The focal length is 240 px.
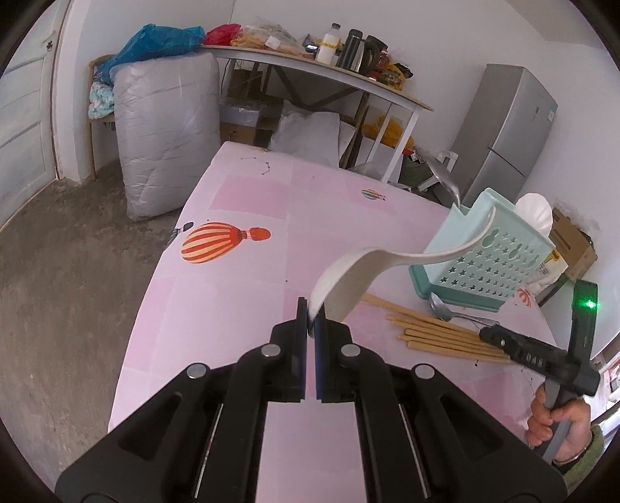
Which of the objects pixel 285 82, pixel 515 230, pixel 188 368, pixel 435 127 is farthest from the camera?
pixel 435 127

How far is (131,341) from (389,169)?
3.594 ft

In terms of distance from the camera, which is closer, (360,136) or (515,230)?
(515,230)

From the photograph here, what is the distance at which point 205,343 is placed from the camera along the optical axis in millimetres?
142

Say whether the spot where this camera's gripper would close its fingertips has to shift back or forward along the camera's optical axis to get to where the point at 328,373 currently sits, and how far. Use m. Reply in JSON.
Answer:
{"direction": "back", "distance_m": 0.061}

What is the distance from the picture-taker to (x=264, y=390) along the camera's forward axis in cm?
6.1

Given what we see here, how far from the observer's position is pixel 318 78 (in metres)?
1.499

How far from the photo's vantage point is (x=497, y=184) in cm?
151.7

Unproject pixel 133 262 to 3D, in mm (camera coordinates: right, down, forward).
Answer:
(-616, 58, 656)

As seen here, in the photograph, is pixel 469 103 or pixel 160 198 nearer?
pixel 160 198

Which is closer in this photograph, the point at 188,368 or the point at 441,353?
the point at 188,368

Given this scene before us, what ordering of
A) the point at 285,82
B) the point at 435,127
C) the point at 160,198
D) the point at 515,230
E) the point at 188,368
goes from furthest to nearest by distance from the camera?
the point at 435,127, the point at 285,82, the point at 160,198, the point at 515,230, the point at 188,368

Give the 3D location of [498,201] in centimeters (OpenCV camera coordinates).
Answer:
(16.9, -4.0, 16.3)

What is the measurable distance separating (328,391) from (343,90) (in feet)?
6.185

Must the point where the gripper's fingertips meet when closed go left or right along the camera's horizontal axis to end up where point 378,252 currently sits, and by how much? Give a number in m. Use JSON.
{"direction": "right", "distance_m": 0.036}

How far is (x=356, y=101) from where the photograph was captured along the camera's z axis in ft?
5.162

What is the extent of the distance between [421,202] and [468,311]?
0.296 metres

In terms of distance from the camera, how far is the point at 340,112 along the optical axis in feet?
5.433

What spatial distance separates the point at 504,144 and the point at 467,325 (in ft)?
6.370

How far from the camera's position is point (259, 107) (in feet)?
3.659

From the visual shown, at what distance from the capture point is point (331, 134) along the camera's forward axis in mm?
1381

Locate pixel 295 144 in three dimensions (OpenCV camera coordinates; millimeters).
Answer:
(-97, -612, 1335)

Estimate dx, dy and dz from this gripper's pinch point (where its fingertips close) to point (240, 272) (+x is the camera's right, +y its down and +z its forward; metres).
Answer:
(-0.060, -0.012, 0.067)

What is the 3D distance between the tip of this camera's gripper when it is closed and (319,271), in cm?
9.9

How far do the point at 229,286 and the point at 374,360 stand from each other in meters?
0.142

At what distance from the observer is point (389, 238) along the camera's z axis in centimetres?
31.7

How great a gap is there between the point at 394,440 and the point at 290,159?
0.433 meters
